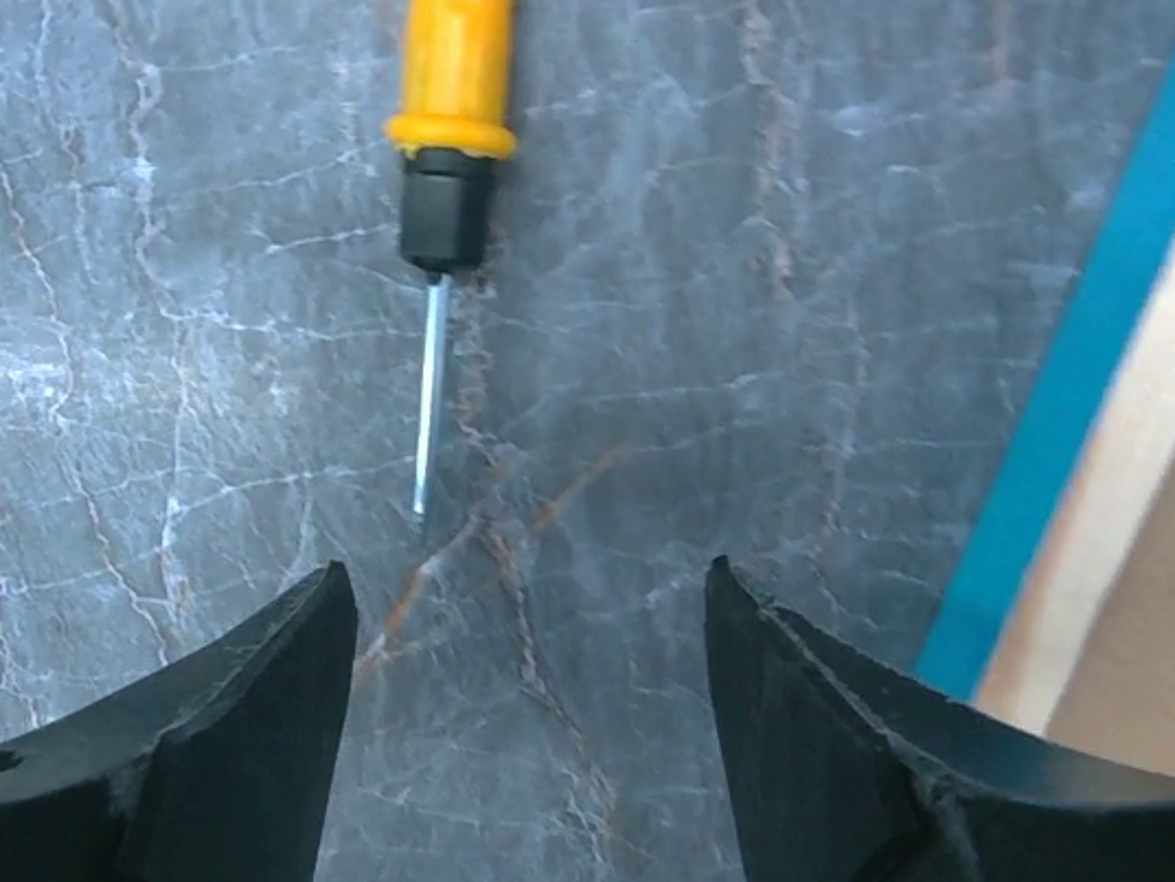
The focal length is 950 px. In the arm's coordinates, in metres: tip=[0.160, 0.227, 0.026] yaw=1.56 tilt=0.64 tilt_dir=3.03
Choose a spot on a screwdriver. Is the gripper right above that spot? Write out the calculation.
Screwdriver: pixel (448, 130)
Spot straight below the gripper: (519, 545)
Gap right in the picture ≈ -0.011 m
Gap up in the picture ≈ 0.068 m
Picture right, in the arm's axes = (cos(yaw), sin(yaw)) = (cos(1.56), sin(1.56)) = (0.011, 1.000)
Picture up, in the arm's axes = (-sin(yaw), cos(yaw)) = (-1.000, 0.011)
Move = gap right · picture right + gap up · picture up = -0.011 · (0.011, 1.000) + 0.068 · (-1.000, 0.011) = (-0.068, -0.010) m
Goal = tip + move = (0.160, 0.227) + (-0.068, -0.010) = (0.092, 0.217) m
Distance to move = √((-0.068)² + (-0.010)²) = 0.069 m
Lined up (within 0.02 m)? 0.069 ≥ 0.02, so no
